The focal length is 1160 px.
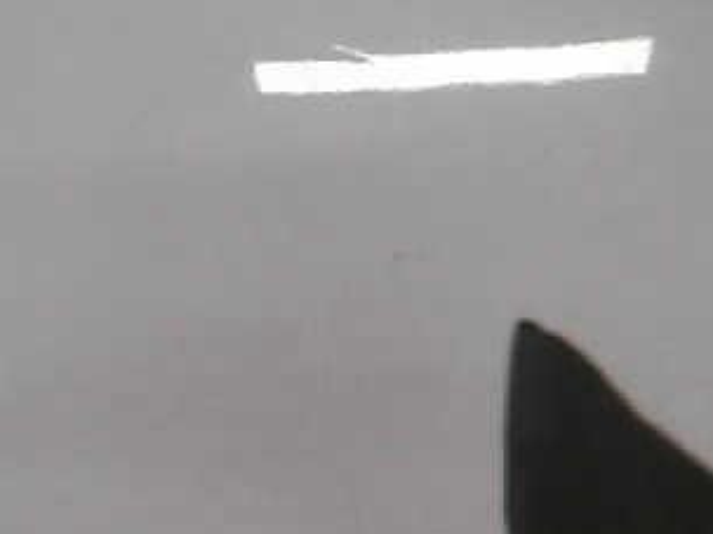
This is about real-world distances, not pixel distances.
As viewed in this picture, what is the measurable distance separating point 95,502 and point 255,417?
60 mm

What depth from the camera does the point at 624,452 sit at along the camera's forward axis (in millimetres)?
98

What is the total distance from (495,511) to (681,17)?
16.3 centimetres

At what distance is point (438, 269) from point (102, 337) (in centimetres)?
11.1

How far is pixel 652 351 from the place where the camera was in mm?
376

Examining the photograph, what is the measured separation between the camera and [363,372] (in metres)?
0.377

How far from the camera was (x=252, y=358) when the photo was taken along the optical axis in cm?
37.6

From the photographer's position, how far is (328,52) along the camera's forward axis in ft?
1.200

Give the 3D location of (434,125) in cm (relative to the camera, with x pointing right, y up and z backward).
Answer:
(2.5, 4.5, -36.8)

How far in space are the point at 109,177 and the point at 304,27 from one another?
0.080 meters

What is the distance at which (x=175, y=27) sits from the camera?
0.364 metres

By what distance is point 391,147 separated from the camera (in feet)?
1.211

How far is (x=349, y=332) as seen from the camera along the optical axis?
37.5cm

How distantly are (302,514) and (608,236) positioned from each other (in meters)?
0.130

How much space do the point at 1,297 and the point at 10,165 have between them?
4.4 centimetres

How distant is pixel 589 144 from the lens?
36.9 cm

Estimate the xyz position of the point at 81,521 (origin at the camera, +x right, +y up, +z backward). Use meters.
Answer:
(-0.090, -0.083, -0.382)

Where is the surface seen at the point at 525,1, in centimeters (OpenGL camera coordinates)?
(5.3, 8.3, -36.4)
